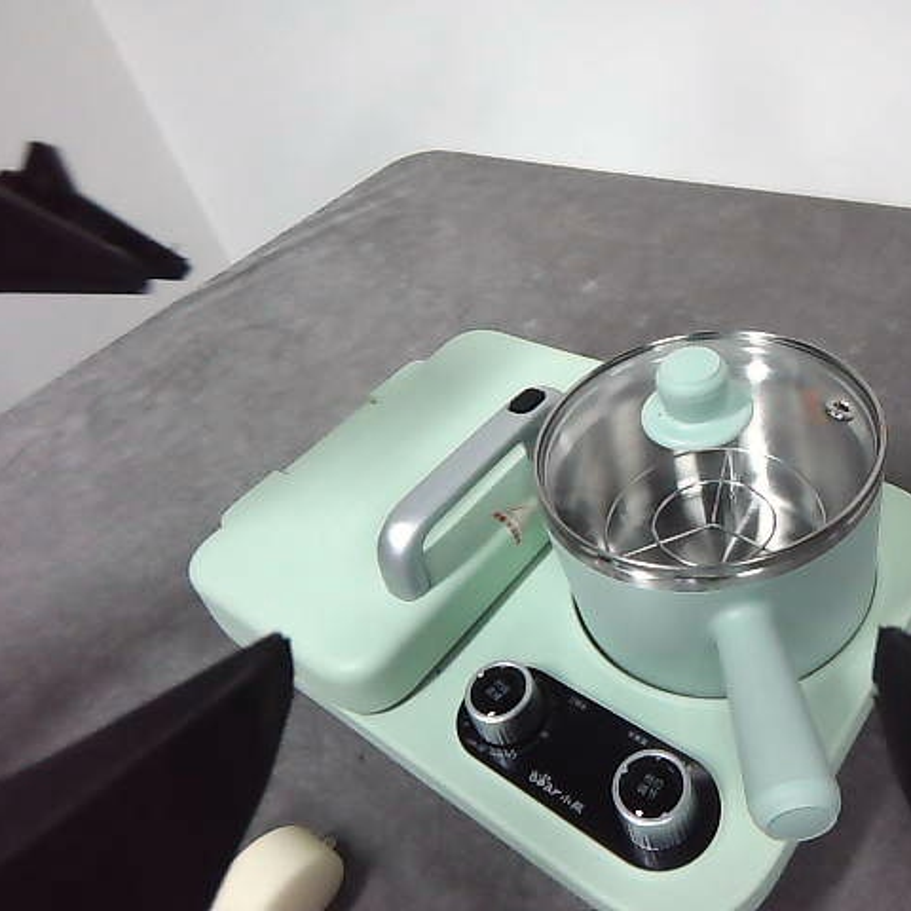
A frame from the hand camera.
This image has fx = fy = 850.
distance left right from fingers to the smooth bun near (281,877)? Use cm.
13.6 centimetres to the left.
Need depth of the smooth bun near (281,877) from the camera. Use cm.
38.8 centimetres.
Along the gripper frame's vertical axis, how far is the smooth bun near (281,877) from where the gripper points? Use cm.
24.7 centimetres down.
